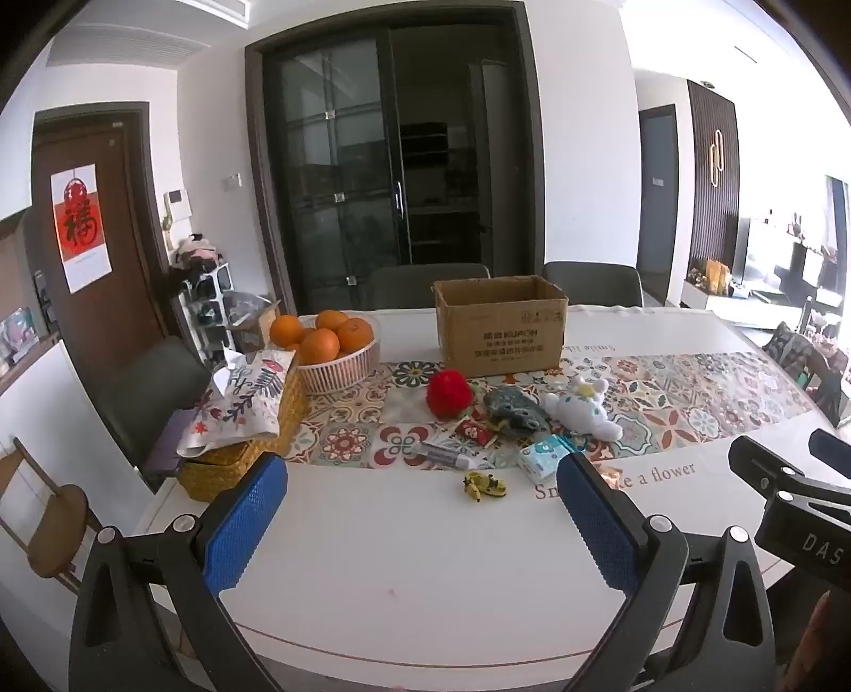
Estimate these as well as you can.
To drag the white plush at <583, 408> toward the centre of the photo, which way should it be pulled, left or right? left
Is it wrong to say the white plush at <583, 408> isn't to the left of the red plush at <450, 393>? no
